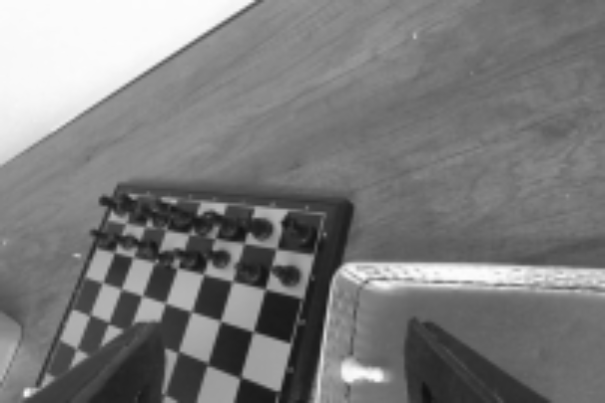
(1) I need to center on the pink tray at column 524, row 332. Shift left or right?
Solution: Right.
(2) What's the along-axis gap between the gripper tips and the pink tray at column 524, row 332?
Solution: 9.7 centimetres.
